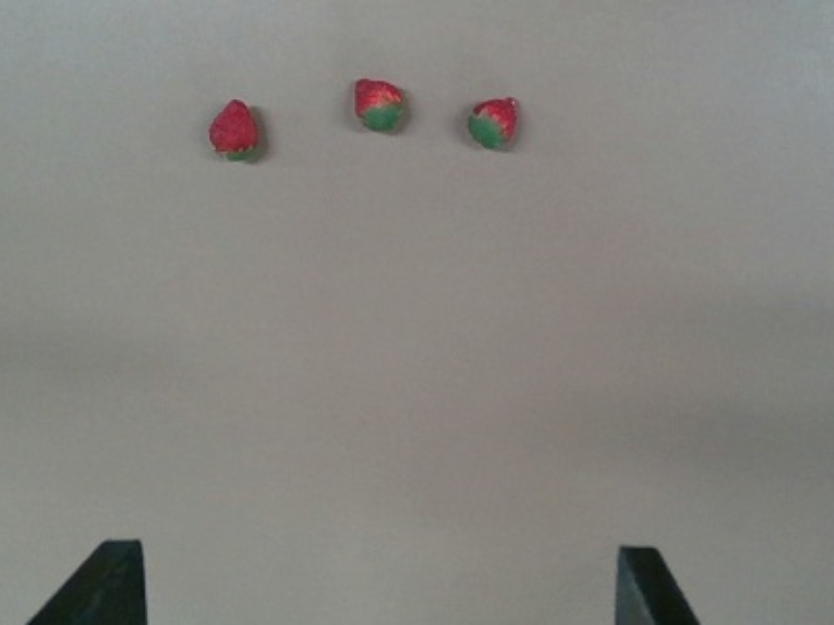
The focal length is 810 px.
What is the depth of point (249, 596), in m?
0.64
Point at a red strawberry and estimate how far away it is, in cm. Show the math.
Pixel: (235, 133)
Edge pixels: (234, 100), (234, 158)
Size in pixels = 158 - 100 = 58 px
Real size ≈ 3.8 cm
Depth = focal length × real size / size in pixels = 810 × 3.8 / 58 = 53.1 cm
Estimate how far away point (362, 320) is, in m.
0.58
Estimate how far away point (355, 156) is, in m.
0.56
